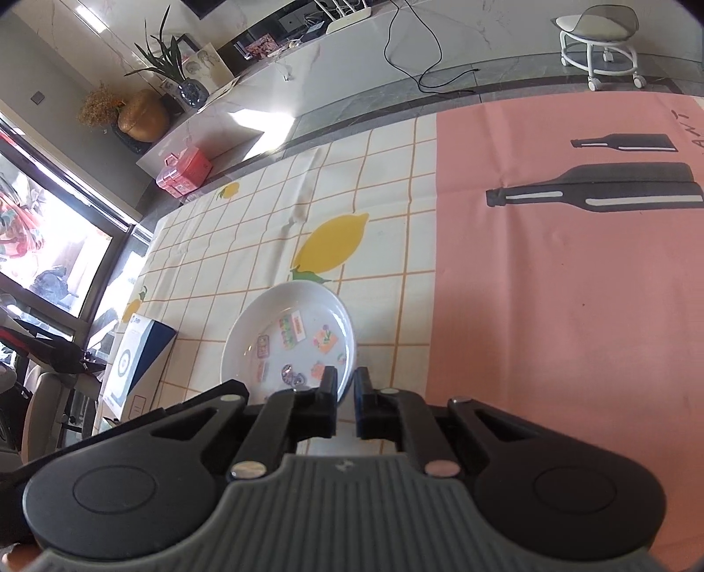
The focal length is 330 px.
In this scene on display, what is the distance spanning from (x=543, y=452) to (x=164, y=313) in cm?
38.7

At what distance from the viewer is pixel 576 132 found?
0.186 metres

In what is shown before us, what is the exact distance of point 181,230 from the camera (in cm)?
42.2

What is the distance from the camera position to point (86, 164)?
4.935 feet

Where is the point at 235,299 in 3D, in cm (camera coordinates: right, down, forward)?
(-10.0, 0.2, 28.6)

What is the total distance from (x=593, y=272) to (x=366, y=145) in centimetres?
23.3

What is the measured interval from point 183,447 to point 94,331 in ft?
7.205

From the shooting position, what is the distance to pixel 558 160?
184 mm

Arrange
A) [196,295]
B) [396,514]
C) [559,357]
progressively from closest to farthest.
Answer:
[396,514] → [559,357] → [196,295]

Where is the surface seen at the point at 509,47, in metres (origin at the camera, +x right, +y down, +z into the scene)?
(0.580, -0.891, 0.815)

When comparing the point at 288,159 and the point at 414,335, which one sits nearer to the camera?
the point at 414,335

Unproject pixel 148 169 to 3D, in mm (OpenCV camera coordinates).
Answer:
(-1306, -840, 1771)

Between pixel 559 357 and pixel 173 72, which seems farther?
pixel 173 72

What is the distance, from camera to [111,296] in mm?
1806

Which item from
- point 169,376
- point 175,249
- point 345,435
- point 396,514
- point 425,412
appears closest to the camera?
point 396,514

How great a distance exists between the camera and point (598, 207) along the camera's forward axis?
0.157 m

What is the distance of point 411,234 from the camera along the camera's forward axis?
0.220m

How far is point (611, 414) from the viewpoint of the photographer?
0.113m

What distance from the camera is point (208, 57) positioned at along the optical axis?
1211 mm

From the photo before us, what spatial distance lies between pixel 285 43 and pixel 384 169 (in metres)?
1.366

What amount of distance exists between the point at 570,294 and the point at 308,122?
135.7 cm

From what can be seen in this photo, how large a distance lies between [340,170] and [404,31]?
1.027 meters

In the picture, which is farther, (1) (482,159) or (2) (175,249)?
(2) (175,249)
